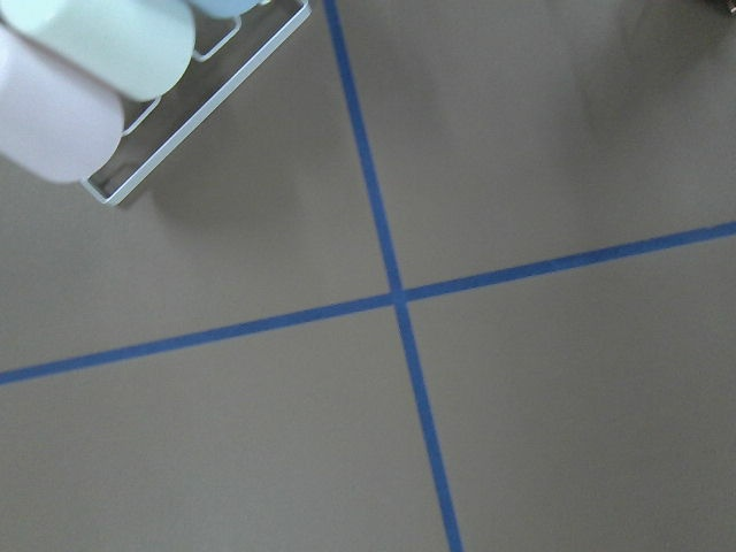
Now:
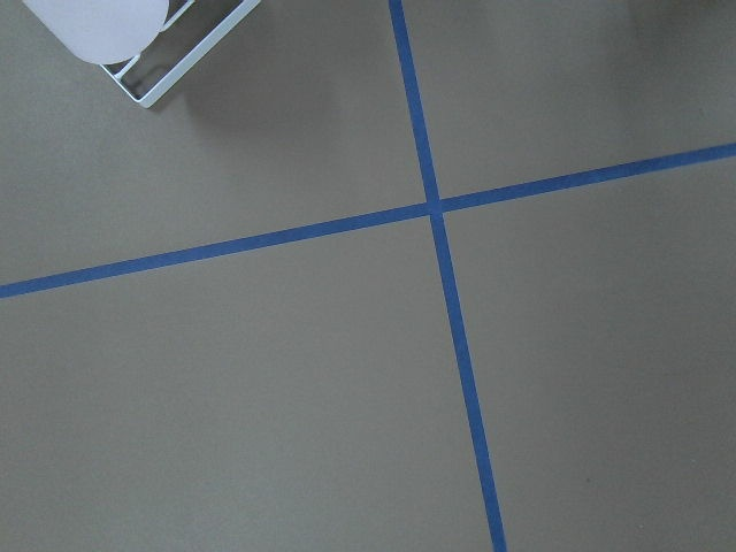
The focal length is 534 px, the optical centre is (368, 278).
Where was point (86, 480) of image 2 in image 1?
[84, 506]
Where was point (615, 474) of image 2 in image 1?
[616, 508]
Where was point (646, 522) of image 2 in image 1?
out of view
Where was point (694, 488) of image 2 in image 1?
[696, 523]
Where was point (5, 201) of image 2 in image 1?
out of view
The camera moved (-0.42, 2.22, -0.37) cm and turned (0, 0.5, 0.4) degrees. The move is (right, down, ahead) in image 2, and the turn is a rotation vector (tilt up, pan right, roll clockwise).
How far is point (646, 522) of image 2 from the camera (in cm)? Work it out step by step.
Match in image 1: out of view, so can't triangulate
Depth by eye ≈ 39.8 cm
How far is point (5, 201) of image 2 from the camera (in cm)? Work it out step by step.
Match in image 1: out of view, so can't triangulate
Depth by eye ≈ 43.4 cm
